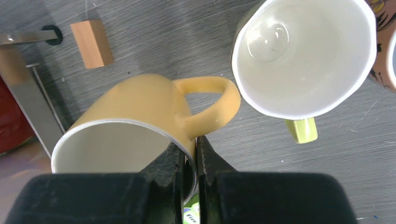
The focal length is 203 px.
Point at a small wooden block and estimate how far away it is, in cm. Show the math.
Position in the image: (92, 42)
Edges: (78, 48), (107, 39)
Span in pixels = √((107 − 78)² + (48 − 39)²) = 30 px
Actual span ≈ 3.4 cm
Distance = focal length × actual span / span in pixels = 203 × 3.4 / 30 = 23.0 cm
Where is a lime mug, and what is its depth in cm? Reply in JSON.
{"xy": [301, 129], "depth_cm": 15.8}
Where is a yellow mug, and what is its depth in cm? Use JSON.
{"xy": [136, 104], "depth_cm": 11.0}
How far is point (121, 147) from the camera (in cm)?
15.7
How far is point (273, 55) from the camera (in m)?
0.222
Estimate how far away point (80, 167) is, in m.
0.130
